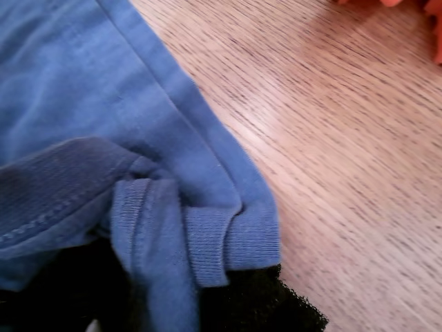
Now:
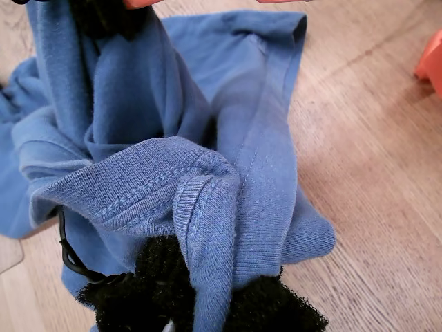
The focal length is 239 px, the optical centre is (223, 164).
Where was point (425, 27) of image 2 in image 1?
out of view
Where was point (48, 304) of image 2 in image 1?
out of view
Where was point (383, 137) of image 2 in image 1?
out of view
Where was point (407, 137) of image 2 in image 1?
out of view
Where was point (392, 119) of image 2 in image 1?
out of view
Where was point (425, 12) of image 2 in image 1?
out of view
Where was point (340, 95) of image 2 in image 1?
out of view
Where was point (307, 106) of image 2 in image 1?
out of view
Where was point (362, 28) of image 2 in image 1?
out of view
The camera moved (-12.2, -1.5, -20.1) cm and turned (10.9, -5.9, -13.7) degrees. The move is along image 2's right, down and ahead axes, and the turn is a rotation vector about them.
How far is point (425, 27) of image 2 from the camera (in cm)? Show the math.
Match in image 1: out of view, so can't triangulate
Estimated depth ≈ 28.3 cm
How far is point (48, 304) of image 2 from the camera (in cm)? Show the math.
Match in image 1: out of view, so can't triangulate
Estimated depth ≈ 22.6 cm
